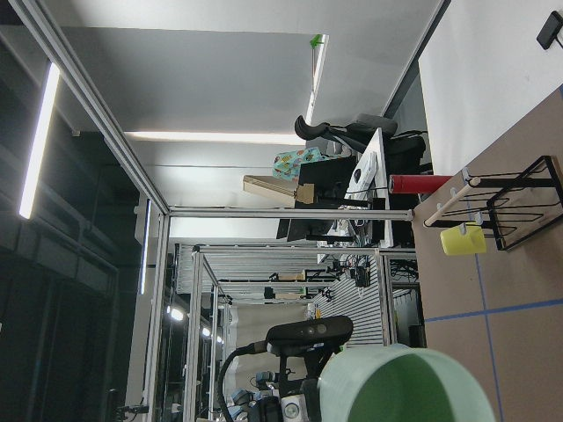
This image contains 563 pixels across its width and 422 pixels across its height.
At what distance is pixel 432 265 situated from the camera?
1351 mm

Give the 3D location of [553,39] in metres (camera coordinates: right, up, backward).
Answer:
(0.633, 0.397, -0.938)

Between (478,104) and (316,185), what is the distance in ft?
3.943

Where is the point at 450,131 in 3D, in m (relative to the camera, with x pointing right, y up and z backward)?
(0.601, 0.278, -1.442)

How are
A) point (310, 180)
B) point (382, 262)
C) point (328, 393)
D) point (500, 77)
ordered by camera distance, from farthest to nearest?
point (310, 180) > point (382, 262) > point (500, 77) > point (328, 393)

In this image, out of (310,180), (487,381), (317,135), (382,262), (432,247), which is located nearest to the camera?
(487,381)

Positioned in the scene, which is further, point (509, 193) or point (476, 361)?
point (476, 361)

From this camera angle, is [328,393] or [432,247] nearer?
[328,393]

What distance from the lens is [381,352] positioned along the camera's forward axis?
24.1 centimetres

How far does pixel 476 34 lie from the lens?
127.9cm

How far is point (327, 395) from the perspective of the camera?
242 mm

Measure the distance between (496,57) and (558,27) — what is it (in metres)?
0.253

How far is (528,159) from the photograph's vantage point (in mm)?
879

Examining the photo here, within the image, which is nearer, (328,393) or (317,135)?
(328,393)

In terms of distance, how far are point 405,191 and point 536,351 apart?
0.663 metres

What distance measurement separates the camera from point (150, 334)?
132.2 centimetres

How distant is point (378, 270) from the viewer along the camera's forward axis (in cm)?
206.3

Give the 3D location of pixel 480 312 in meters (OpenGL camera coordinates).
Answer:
(0.521, -0.270, -1.061)

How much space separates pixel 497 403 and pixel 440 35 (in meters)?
1.261

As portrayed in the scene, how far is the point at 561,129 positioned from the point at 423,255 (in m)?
0.716

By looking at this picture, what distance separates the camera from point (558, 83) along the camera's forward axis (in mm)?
930

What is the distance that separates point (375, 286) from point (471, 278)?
40.16 inches

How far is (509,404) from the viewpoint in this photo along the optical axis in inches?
36.81
